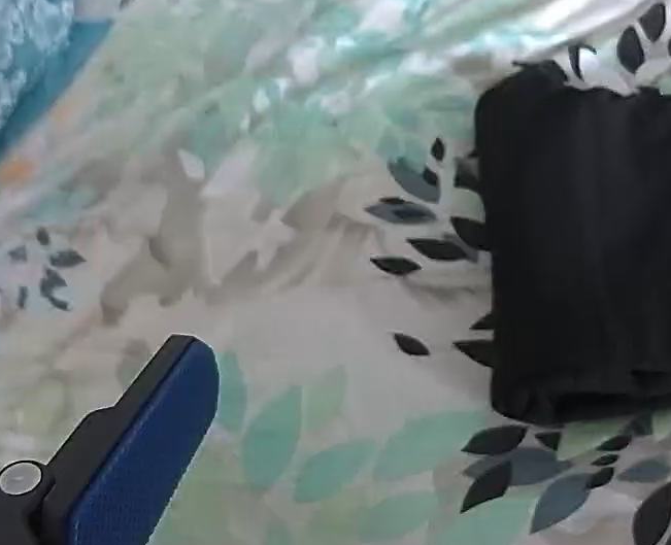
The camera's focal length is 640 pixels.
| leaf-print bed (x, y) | <383, 15> |
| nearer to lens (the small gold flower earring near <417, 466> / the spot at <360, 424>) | can't see any small gold flower earring |
